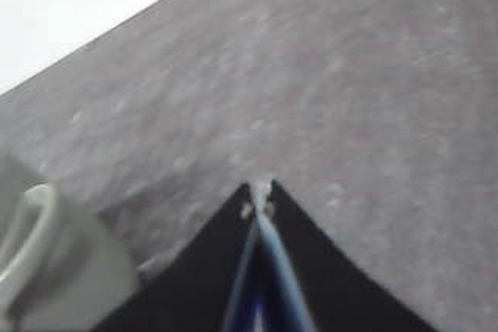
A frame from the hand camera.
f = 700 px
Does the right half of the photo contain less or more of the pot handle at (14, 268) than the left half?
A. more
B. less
B
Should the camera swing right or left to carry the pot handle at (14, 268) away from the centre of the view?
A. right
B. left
A
